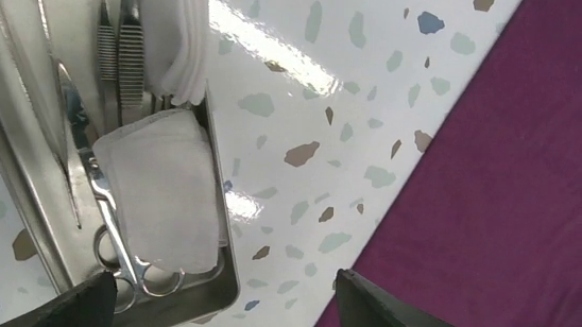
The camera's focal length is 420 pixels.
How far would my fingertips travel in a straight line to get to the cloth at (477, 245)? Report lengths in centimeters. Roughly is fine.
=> 27 centimeters
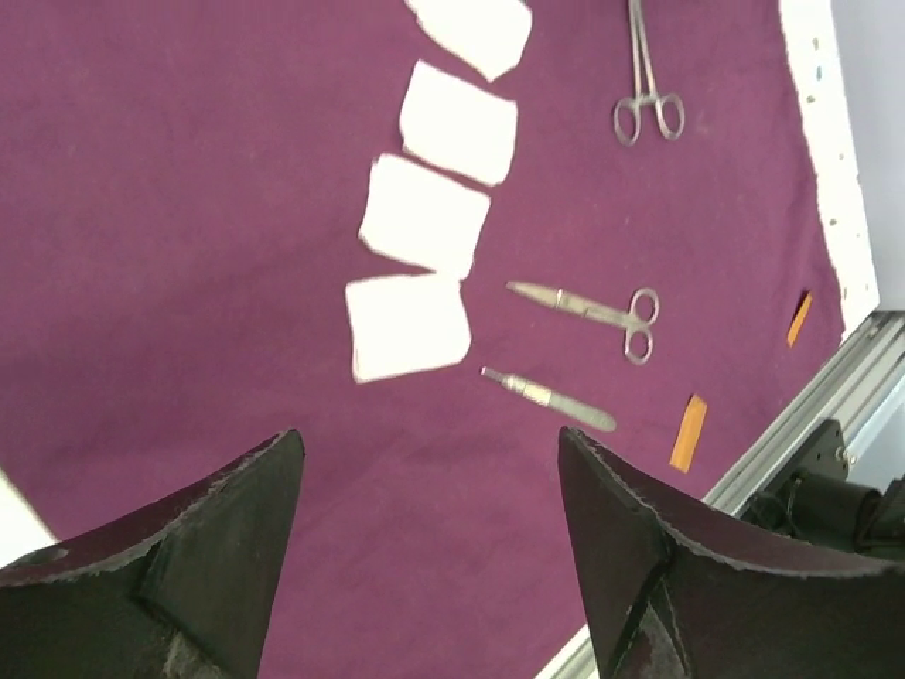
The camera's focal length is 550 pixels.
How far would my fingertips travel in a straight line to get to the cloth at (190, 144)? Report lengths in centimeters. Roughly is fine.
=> 17 centimeters
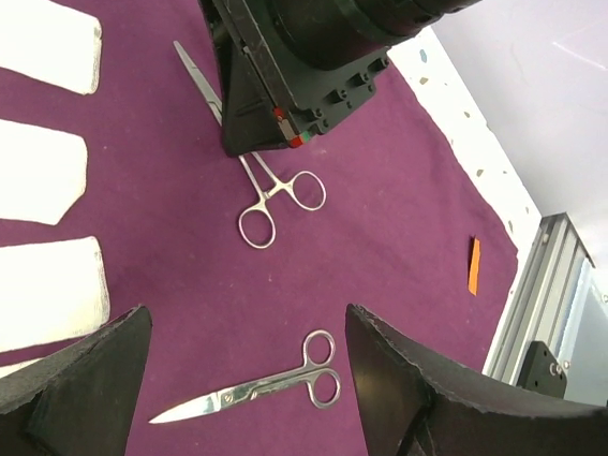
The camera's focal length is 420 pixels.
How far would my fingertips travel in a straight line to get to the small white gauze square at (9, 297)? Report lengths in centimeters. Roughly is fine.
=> 13 centimeters
